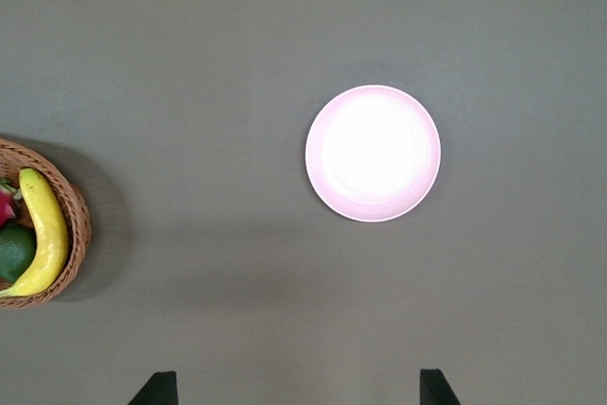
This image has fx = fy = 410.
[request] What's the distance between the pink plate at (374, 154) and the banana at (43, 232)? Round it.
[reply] 49 cm.
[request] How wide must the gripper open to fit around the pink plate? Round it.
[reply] 20 cm.
